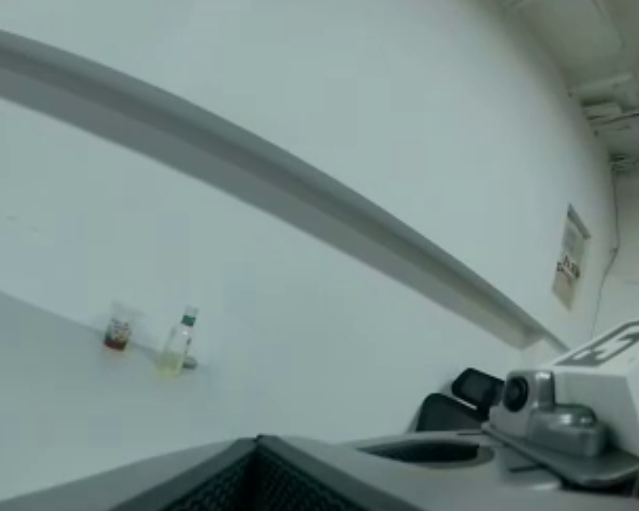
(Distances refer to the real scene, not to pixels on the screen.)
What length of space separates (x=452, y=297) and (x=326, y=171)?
36.05 inches

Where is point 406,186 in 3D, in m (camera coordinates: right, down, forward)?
(0.317, -0.250, 1.152)

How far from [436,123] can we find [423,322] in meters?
0.84

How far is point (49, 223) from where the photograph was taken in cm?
74.5

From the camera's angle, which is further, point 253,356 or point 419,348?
point 419,348

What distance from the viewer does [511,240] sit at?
1.48m

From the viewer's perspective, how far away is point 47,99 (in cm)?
72.6

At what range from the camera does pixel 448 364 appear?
1.53m

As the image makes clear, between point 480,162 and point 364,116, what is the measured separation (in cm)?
62.1

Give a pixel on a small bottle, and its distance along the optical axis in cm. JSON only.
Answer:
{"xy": [175, 352], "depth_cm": 79.1}

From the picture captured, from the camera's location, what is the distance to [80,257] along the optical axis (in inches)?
31.17

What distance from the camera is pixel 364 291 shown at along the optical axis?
4.118 ft

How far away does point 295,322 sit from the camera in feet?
3.68

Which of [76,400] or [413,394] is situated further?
[413,394]

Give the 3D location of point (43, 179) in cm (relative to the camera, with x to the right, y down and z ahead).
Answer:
(-82.0, -25.1, 73.3)

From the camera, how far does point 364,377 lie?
1.28 meters

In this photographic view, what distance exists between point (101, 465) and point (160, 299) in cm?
63.0

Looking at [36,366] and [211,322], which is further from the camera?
[211,322]
